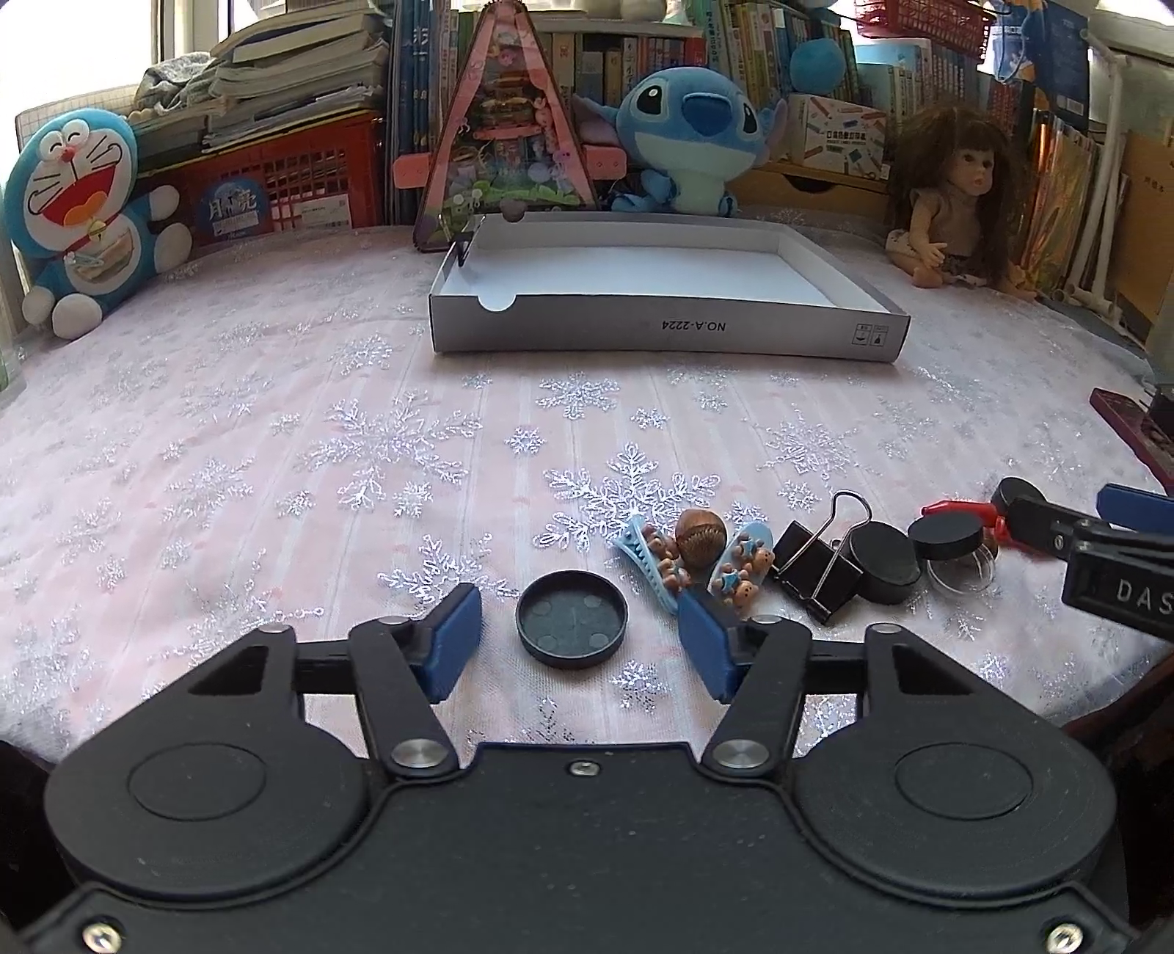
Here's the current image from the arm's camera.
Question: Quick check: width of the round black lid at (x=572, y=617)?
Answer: About 3.4 centimetres

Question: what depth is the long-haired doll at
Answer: About 45.7 centimetres

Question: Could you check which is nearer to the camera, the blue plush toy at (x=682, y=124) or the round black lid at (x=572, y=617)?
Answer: The round black lid

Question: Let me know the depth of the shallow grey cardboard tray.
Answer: About 40.3 centimetres

